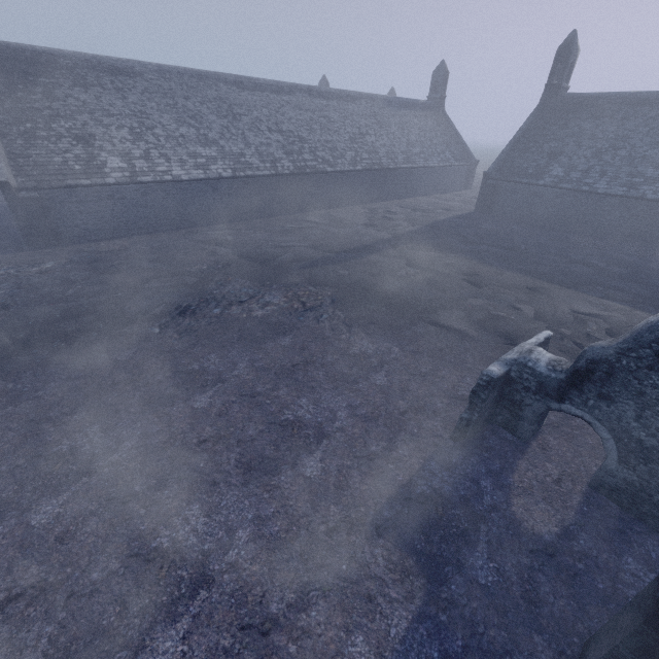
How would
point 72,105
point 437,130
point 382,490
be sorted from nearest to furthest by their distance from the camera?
1. point 382,490
2. point 72,105
3. point 437,130

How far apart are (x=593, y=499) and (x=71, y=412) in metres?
11.3

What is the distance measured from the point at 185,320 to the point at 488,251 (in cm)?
1721

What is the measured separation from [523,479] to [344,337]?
20.2 feet

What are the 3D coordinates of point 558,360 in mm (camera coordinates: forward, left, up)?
(6891, -4791, -657)

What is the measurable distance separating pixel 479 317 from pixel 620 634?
32.9ft

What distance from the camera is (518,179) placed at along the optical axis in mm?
26453

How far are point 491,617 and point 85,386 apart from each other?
32.0 feet

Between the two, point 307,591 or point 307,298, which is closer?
point 307,591

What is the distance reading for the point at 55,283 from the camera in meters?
13.6

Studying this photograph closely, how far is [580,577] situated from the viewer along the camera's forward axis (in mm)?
5242

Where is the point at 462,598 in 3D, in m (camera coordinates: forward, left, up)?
(4.93, -2.00, -4.03)

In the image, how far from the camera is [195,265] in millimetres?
15930

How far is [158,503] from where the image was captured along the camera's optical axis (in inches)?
235

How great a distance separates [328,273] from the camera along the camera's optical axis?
1573cm

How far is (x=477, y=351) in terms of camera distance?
10570mm

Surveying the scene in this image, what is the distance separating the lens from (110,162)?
60.1 ft

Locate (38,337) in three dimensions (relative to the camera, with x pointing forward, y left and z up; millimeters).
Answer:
(10258, 9056, -240)

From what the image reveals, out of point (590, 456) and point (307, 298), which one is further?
point (307, 298)

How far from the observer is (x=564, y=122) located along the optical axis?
26484 millimetres

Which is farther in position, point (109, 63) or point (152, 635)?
point (109, 63)

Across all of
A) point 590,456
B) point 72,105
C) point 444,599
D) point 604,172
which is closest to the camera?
point 444,599

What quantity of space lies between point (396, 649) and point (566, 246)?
24.2 m
